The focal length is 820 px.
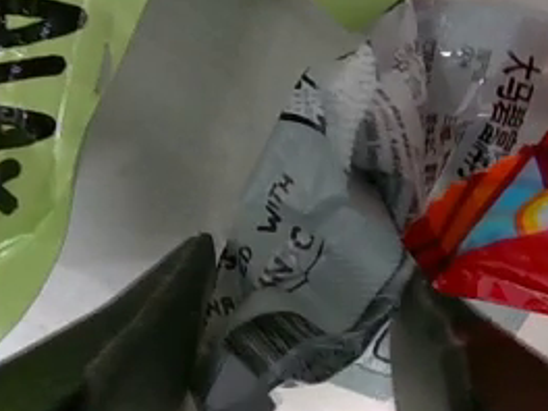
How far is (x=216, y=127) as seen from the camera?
142mm

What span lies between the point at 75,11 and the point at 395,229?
0.05m

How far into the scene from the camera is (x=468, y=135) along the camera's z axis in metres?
0.13

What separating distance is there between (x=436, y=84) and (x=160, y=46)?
46mm

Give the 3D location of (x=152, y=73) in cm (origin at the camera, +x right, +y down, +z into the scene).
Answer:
(-2.0, -2.2, 13.6)

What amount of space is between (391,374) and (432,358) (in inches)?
1.56

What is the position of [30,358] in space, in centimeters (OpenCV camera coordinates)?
(-2.7, 1.7, 9.3)

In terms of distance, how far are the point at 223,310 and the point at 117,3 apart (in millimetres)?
49

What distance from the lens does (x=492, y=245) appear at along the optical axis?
0.10m

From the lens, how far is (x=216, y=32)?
5.26 inches

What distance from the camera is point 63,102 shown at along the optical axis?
113 millimetres

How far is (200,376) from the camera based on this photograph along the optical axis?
0.411 ft

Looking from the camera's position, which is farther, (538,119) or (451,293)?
(538,119)

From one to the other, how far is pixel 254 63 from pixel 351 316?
0.05 metres

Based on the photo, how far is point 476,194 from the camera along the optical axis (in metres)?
0.10

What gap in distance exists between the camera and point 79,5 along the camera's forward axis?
0.11m

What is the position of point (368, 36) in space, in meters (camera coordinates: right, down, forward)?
(0.014, -0.026, 0.121)

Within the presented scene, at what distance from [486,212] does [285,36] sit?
0.164 ft

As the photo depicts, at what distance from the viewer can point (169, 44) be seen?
13.4cm

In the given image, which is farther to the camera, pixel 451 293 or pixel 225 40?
pixel 225 40
